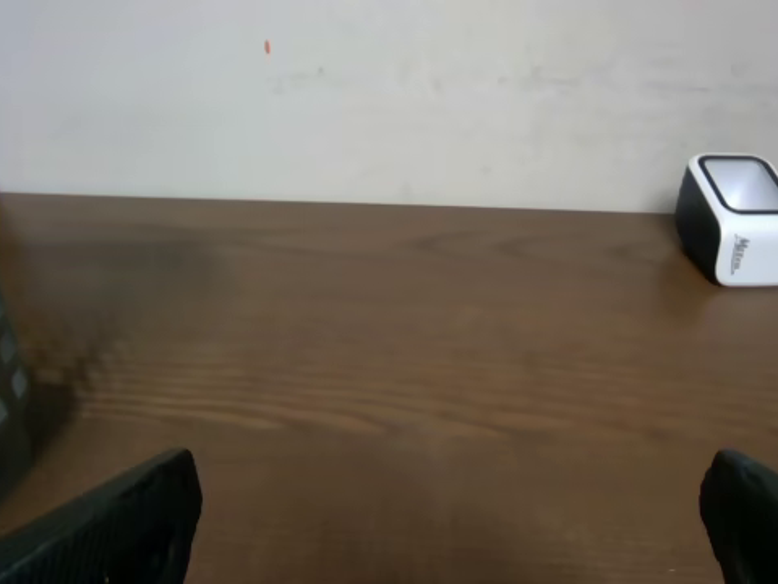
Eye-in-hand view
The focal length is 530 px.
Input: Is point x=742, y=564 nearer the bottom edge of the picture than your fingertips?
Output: yes
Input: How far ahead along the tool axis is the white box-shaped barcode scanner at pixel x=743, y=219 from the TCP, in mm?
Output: ~354 millimeters
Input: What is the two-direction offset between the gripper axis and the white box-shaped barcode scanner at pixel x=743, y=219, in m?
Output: 0.248 meters to the right, then 0.067 meters down
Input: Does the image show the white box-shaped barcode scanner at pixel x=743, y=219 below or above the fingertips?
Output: above
